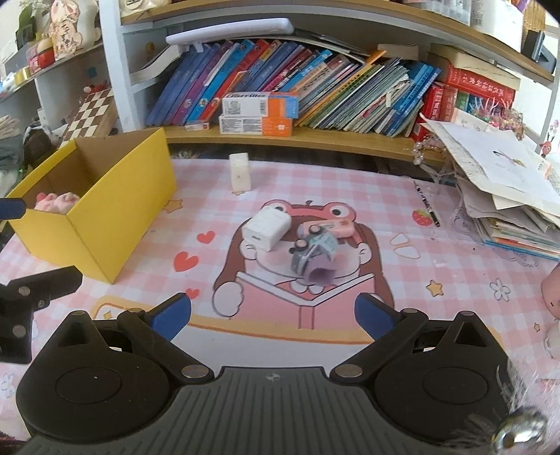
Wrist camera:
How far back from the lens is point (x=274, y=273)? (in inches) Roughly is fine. It's 12 in away.
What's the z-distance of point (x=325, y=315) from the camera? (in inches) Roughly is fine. The camera is 10 in from point (x=325, y=315).
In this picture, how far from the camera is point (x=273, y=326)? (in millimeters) I'd estimate 257 mm.
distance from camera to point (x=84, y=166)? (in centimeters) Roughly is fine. I'd estimate 43 cm.
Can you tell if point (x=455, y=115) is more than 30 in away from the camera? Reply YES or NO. NO
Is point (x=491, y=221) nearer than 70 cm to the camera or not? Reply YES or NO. YES
